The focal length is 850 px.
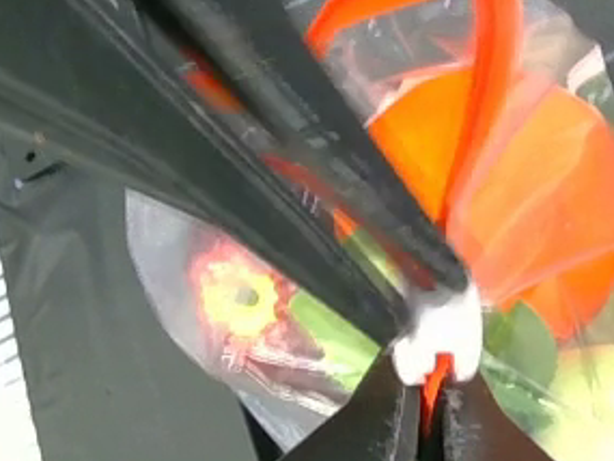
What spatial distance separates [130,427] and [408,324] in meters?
0.312

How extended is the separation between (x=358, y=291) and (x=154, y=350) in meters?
0.316

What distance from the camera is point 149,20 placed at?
83 mm

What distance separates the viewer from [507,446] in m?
0.088

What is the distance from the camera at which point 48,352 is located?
0.429m

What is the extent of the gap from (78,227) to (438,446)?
36.8 cm

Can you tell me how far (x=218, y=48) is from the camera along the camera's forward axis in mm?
82

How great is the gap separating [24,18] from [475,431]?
0.199 feet

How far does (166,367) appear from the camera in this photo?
1.308 ft

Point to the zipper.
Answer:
(494, 61)

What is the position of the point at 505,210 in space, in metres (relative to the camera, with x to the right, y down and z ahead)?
(0.035, -0.004, 0.147)

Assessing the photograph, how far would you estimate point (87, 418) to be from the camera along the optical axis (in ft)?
1.346

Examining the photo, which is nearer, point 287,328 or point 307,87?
point 307,87

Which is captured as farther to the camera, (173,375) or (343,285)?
(173,375)

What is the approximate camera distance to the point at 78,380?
41.8 centimetres

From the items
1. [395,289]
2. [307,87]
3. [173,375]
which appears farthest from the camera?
[173,375]

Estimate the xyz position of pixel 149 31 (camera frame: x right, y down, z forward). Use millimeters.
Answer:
(-14, -19, 83)

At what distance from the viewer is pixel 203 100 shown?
0.085 m
